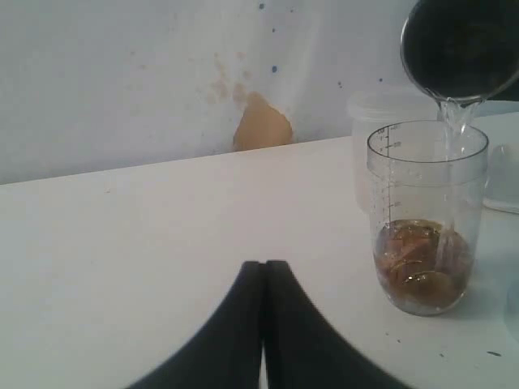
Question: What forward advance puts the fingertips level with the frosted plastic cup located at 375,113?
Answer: 31.3 cm.

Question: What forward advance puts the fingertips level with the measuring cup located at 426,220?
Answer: 16.2 cm.

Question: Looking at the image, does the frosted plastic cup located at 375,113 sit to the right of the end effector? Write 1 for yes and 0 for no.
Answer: 1

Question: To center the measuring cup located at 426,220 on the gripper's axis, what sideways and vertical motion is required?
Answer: Right 12.1 cm, down 6.1 cm.

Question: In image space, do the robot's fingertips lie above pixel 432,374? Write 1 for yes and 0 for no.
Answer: 1.

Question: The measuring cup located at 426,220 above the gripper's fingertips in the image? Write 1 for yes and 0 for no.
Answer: 1.

